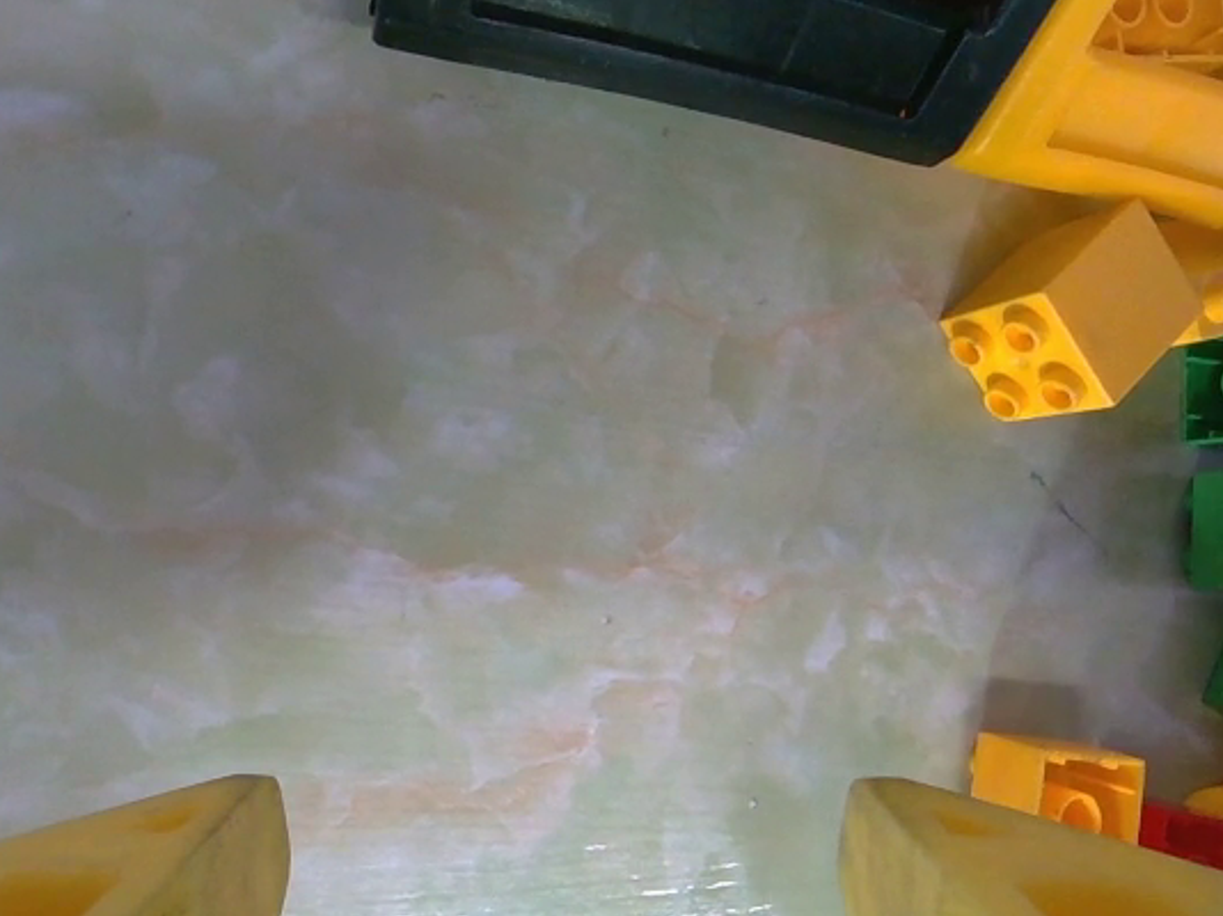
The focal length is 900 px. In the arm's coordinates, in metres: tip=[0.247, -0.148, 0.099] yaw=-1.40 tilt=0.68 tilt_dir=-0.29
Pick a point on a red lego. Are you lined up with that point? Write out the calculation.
Red lego: pixel (1210, 841)
Spot straight below the gripper: (413, 669)
Offset right in the picture ≈ 0.188 m
Offset up in the picture ≈ -0.044 m
Picture right, in the arm's axes = (cos(yaw), sin(yaw)) = (cos(-1.40), sin(-1.40)) = (0.170, -0.985)
Picture up, in the arm's axes = (-sin(yaw), cos(yaw)) = (0.985, 0.170)
Move = offset right · picture right + offset up · picture up = 0.188 · (0.170, -0.985) + (-0.044) · (0.985, 0.170) = (-0.011, -0.193) m
New position = tip + move = (0.247, -0.148) + (-0.011, -0.193) = (0.236, -0.341) m
Distance to move = √((-0.011)² + (-0.193)²) = 0.193 m
Lined up (within 0.02 m)? 0.193 ≥ 0.02, so no
